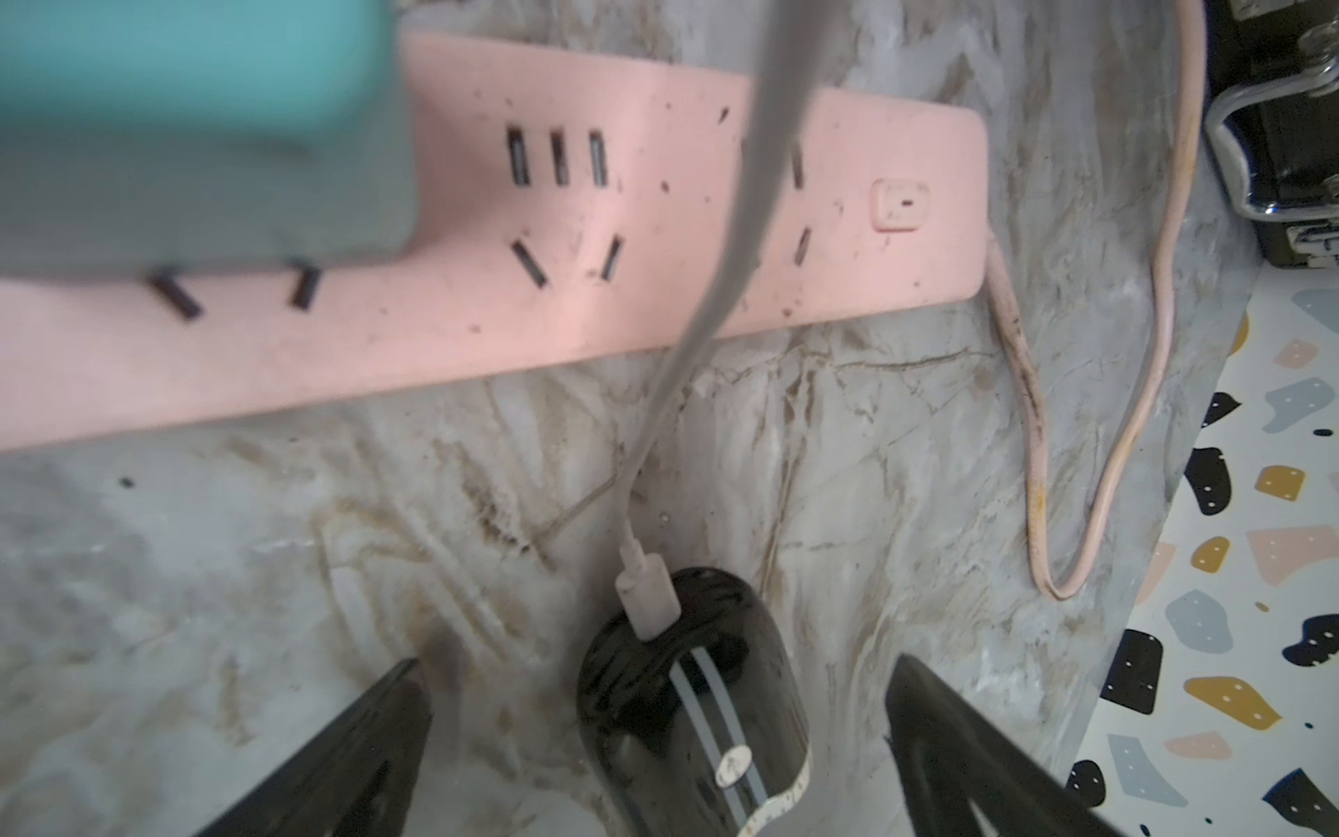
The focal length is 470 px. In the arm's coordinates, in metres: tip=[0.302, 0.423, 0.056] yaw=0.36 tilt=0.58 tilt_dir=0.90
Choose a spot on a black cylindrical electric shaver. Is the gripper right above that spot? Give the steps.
Black cylindrical electric shaver: at (695, 709)
Going straight down, the gripper lands at: (619, 626)
Gap right in the image ≈ 0.010 m
Gap up in the image ≈ -0.012 m
Image right, in the arm's axes = (cos(yaw), sin(yaw)) = (cos(0.36), sin(0.36)) = (0.936, 0.352)
Image up, in the arm's axes = (-sin(yaw), cos(yaw)) = (-0.352, 0.936)
Move = gap right × image right + gap up × image up = 0.010 × (0.936, 0.352) + (-0.012) × (-0.352, 0.936) = (0.014, -0.008) m
Target = tip + move = (0.302, 0.423) + (0.014, -0.008) = (0.316, 0.415) m
Distance to move = √(0.014² + (-0.008)²) = 0.016 m
Lined up (within 0.02 m)? 0.016 < 0.02, so yes
